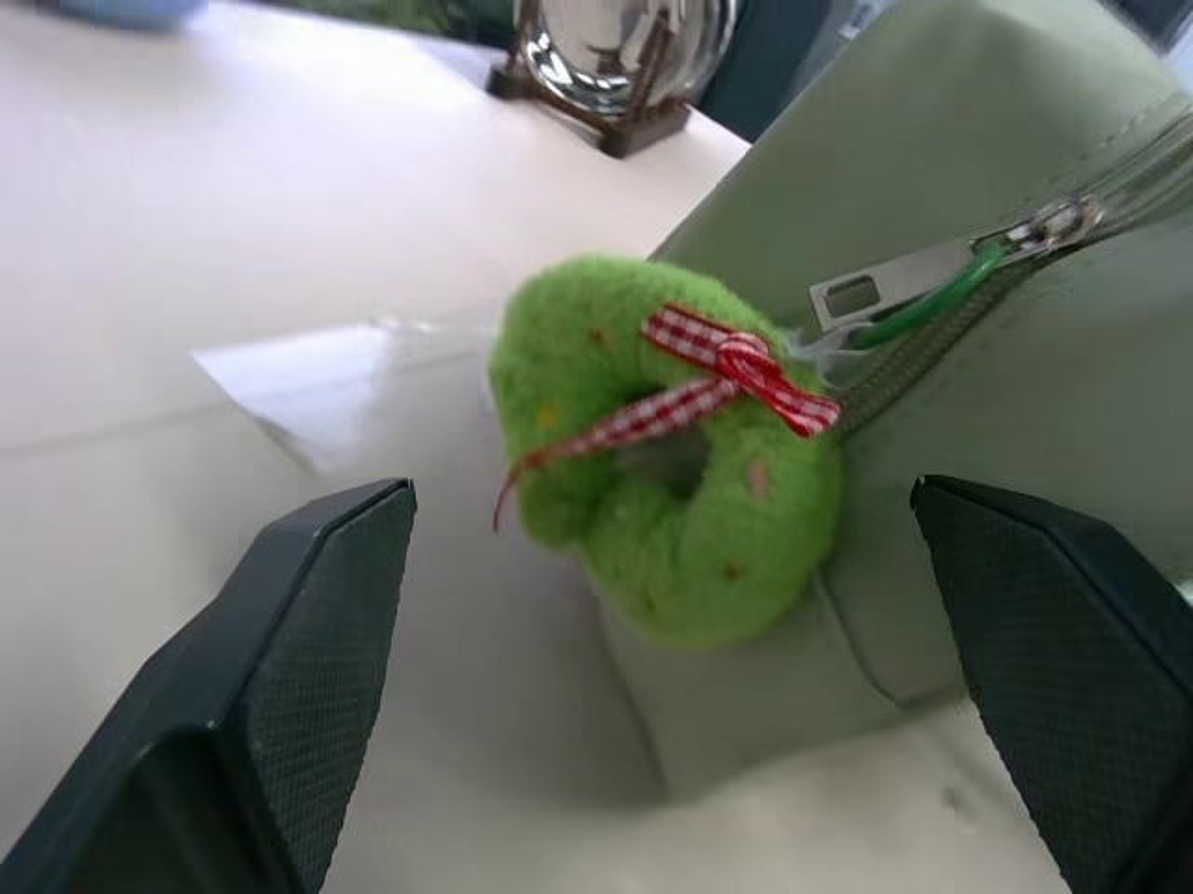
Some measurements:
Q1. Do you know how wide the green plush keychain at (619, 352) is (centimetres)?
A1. About 6.7 centimetres.

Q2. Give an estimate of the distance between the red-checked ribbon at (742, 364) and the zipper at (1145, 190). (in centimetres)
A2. About 5.9 centimetres.

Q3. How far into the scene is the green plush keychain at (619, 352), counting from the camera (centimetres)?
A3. About 11.7 centimetres.

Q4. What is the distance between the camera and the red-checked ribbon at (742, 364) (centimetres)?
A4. About 10.6 centimetres.

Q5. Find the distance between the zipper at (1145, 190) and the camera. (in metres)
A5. About 0.100 metres.

